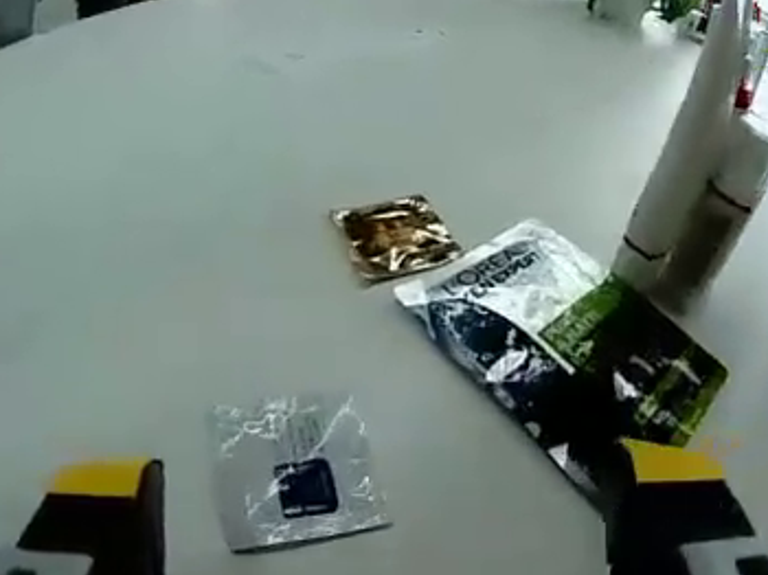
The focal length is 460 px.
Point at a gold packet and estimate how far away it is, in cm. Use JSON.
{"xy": [398, 235], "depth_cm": 26.9}
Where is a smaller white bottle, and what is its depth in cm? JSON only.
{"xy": [733, 192], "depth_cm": 18.0}
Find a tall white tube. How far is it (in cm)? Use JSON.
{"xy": [694, 141], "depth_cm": 17.7}
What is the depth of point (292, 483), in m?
0.158
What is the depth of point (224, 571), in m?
0.127
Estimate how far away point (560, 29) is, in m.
0.721
